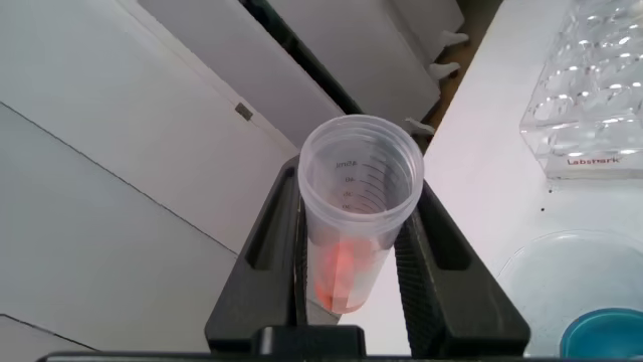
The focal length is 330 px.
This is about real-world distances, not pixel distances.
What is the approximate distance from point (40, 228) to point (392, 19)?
1.593 metres

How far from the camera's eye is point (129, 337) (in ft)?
2.962

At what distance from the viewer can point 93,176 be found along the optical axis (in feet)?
2.843

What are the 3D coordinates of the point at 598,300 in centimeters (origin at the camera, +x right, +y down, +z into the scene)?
(18.5, 7.8, 21.0)

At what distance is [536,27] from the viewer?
1.559 ft

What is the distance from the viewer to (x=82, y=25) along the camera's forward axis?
698mm

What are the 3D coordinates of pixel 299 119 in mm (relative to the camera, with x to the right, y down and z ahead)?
(-52, -201, 1073)

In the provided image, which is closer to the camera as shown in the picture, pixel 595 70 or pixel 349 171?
pixel 349 171

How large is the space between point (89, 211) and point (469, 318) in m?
1.015

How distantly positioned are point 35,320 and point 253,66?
0.868 metres

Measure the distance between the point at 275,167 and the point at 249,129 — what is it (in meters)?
0.128

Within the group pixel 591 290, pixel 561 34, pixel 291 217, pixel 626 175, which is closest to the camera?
pixel 291 217

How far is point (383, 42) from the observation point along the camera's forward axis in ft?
5.124

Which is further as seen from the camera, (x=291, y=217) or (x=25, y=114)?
(x=25, y=114)

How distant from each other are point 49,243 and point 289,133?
2.372ft

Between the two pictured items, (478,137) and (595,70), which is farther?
(478,137)

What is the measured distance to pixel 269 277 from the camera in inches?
3.00

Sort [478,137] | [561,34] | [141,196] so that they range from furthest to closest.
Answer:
[141,196] → [478,137] → [561,34]

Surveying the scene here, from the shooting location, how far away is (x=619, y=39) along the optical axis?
0.298 metres

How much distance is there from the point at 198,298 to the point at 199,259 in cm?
11.8

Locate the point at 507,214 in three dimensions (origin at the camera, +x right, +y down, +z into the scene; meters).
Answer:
(0.192, 0.034, 0.321)

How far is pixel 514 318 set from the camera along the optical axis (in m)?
0.066

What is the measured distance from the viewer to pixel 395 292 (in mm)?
358
